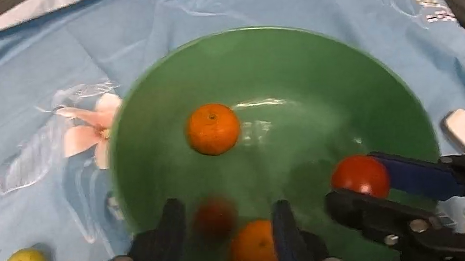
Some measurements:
### An arm moving in from the image's left side grabs the first object it reaches horizontally. Which is it, the orange at (213, 129) or the tomato at (363, 174)?
the orange

### From the camera's view, which side of the orange at (213, 129) should I push, left or right, to slide it away from the tomato at (363, 174)?
right

